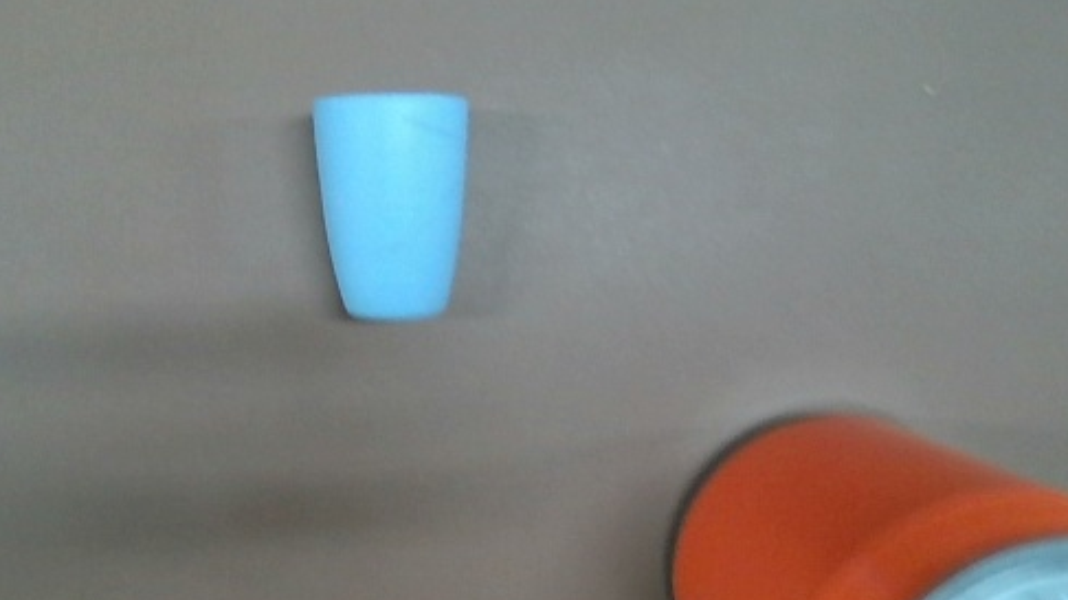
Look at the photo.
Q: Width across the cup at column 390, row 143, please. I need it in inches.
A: 2.7 inches
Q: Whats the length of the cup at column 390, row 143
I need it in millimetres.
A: 107 millimetres
